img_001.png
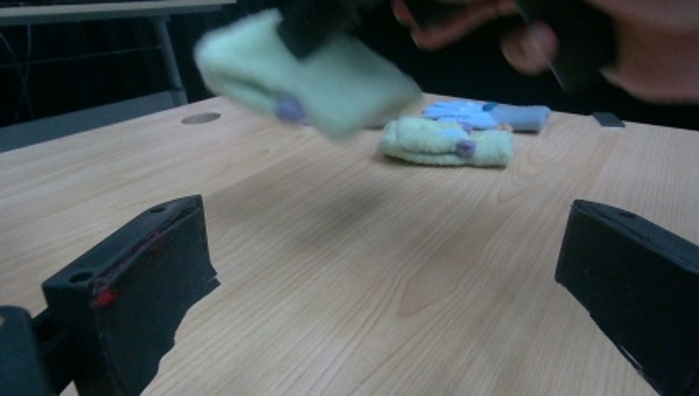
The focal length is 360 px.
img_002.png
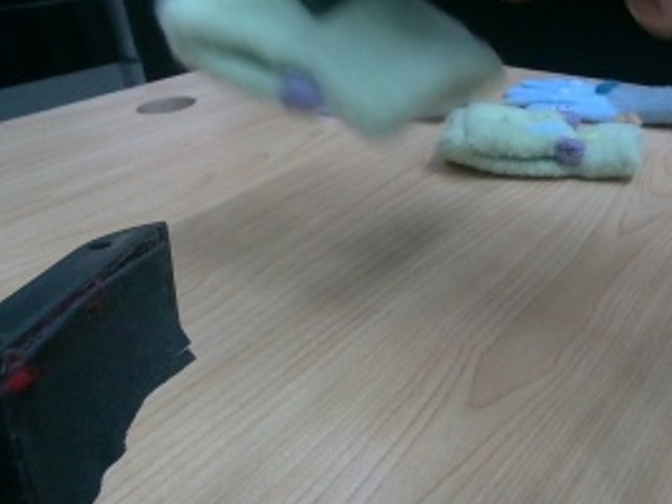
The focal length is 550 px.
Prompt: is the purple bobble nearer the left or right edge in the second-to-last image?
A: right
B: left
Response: A: right

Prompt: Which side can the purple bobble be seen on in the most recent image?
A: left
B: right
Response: B: right

